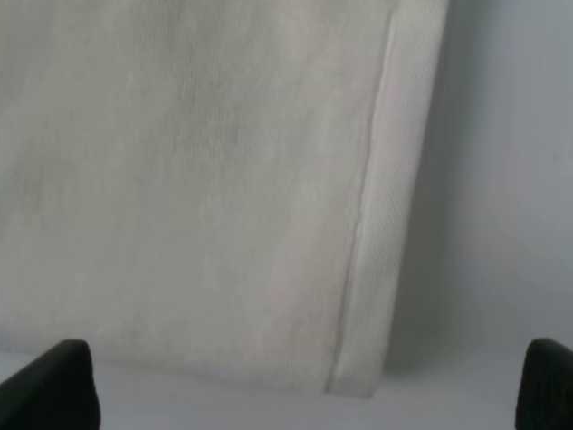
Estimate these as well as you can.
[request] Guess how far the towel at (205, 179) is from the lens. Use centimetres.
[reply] 21 cm from the camera.
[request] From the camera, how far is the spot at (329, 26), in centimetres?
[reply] Its depth is about 20 cm.
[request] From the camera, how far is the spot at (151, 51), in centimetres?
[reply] I'd say 20 cm.
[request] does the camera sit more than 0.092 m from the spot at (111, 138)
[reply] Yes.
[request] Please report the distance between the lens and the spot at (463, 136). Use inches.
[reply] That's 8 in.
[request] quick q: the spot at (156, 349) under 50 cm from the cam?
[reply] Yes.
